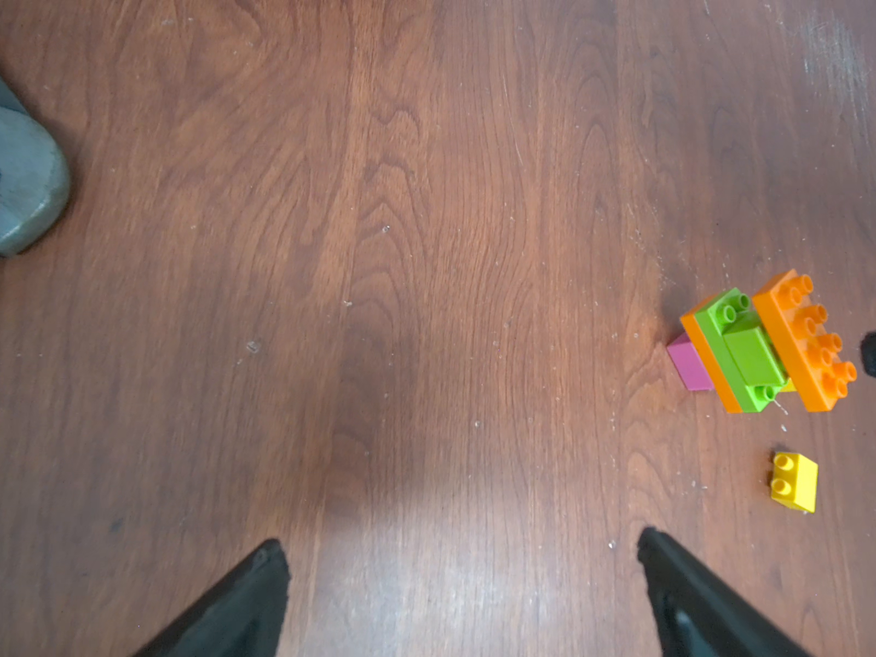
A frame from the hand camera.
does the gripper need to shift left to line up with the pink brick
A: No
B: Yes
A: No
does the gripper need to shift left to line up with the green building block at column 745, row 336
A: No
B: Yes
A: No
